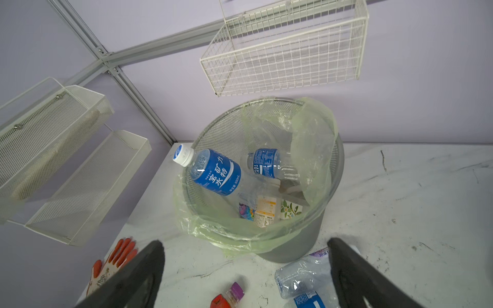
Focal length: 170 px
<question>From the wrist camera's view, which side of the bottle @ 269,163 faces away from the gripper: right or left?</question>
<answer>Right</answer>
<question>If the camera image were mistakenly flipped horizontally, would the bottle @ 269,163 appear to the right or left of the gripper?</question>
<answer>Left</answer>
